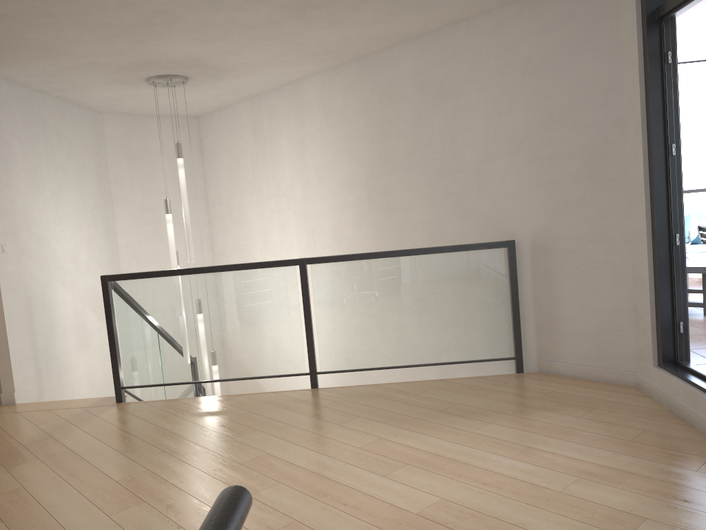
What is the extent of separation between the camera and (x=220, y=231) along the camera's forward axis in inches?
306

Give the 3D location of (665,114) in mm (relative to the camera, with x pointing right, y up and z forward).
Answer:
(1831, 878, 3581)

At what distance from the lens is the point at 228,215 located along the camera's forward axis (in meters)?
7.59

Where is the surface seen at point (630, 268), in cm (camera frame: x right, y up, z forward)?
(181, -2, 399)

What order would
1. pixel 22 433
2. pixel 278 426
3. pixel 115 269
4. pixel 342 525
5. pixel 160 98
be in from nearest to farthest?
1. pixel 342 525
2. pixel 278 426
3. pixel 22 433
4. pixel 160 98
5. pixel 115 269

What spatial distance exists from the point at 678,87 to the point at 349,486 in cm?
292

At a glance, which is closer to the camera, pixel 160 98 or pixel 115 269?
pixel 160 98

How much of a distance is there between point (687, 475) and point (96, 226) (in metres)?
5.97

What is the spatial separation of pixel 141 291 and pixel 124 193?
2917 mm

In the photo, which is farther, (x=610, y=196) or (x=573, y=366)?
(x=573, y=366)

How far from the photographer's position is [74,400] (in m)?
4.95

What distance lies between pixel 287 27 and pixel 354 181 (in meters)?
1.71

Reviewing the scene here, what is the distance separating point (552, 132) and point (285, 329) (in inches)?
94.9

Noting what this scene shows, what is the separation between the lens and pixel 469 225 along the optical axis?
4.90 meters

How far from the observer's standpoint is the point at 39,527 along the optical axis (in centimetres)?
282

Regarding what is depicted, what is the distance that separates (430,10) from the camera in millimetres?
4396

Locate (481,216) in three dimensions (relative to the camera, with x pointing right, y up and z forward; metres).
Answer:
(1.01, 0.38, 4.80)

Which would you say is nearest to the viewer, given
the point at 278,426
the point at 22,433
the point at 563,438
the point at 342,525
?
the point at 342,525

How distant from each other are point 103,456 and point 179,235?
4.35 metres

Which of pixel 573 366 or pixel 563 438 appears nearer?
pixel 563 438

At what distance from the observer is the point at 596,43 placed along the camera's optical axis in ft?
13.0

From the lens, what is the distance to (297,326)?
15.3ft

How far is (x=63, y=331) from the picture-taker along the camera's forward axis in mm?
5820
